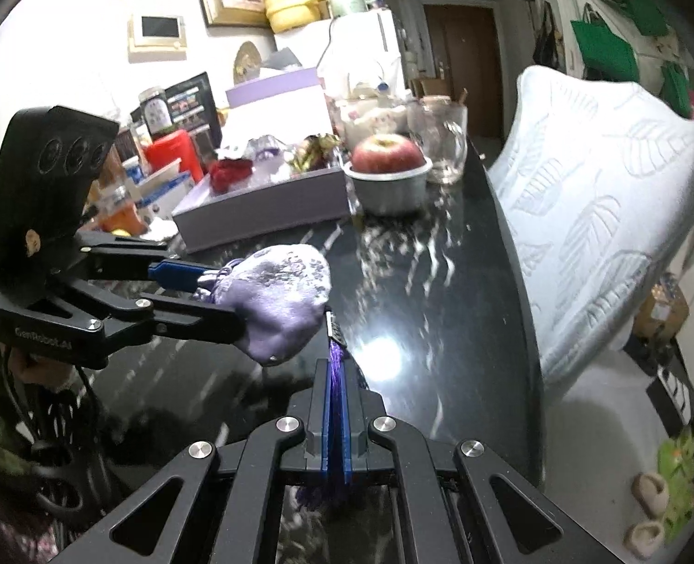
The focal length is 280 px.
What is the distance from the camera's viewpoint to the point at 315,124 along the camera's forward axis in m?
0.48

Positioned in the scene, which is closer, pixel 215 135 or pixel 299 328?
pixel 299 328

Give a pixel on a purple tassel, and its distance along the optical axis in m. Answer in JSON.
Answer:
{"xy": [335, 353], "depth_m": 0.123}

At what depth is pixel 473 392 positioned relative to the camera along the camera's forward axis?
147 mm

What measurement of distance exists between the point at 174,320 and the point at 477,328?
183mm

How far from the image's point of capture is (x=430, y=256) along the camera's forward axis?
24.9 centimetres

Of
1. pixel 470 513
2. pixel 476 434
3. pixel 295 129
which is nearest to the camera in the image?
pixel 470 513

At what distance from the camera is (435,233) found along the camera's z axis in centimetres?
27.7

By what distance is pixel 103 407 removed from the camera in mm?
163

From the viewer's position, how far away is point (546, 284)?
0.995 feet

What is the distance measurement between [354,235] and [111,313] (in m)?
0.24

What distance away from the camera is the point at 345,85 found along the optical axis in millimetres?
403

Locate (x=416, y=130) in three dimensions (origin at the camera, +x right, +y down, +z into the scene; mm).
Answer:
(95, -203, 335)

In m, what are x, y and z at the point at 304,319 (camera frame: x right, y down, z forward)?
(-0.019, 0.017, 0.128)

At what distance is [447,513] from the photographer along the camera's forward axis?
1.75 inches

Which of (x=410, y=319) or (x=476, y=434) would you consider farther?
(x=410, y=319)

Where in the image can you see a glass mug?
[438, 133]

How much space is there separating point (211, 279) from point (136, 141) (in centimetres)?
48.2

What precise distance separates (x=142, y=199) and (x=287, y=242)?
0.29 meters

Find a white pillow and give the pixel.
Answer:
(594, 207)
